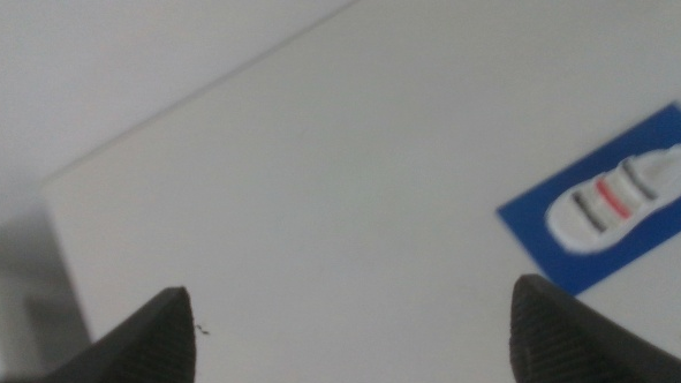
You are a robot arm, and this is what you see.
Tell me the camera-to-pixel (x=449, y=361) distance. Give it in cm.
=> Approx. 44.1cm.
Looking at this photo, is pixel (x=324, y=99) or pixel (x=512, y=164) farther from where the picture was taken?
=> Pixel (x=324, y=99).
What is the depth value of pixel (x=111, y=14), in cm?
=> Approx. 49.5cm.
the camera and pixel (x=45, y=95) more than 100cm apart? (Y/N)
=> N.
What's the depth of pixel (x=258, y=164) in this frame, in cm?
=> Approx. 56.5cm.
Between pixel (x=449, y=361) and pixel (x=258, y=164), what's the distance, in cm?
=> Approx. 28.0cm.
